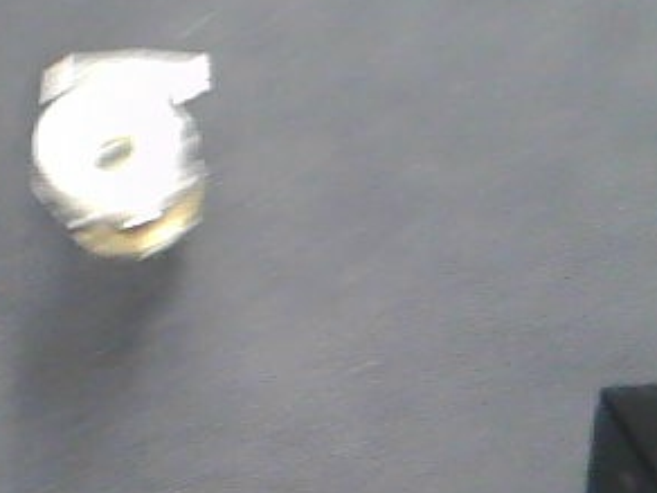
3D dist the spot at pixel (394,1) to the blurred silvery valve seen at (115,156): 0.135 m
the blurred silvery valve seen at (115,156) camera range: 0.300 m
the spot at pixel (208,401) ↔ the spot at pixel (66,410) distance: 0.045 m
the spot at pixel (586,406) distance from lens: 0.368 m
farther one between the spot at pixel (340,226) and the spot at pixel (142,115): The spot at pixel (340,226)
the spot at pixel (394,1) depth (from camera): 0.389 m
